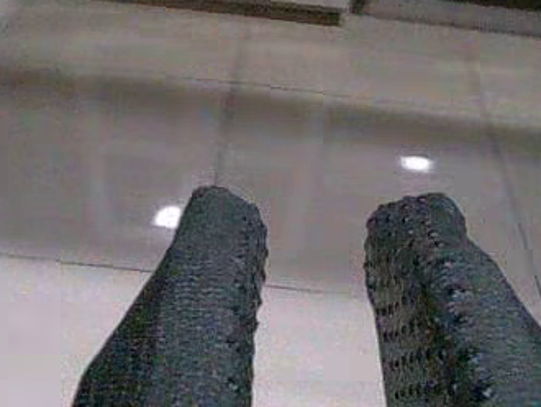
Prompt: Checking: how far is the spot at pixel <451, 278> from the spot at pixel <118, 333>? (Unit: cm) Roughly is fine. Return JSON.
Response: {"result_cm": 4}

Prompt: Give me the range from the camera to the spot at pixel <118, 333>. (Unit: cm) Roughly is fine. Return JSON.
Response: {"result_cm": 7}

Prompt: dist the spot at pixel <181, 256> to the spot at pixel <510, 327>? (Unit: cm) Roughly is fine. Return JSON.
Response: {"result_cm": 4}

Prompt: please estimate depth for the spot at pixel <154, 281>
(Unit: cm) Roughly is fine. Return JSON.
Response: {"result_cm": 8}

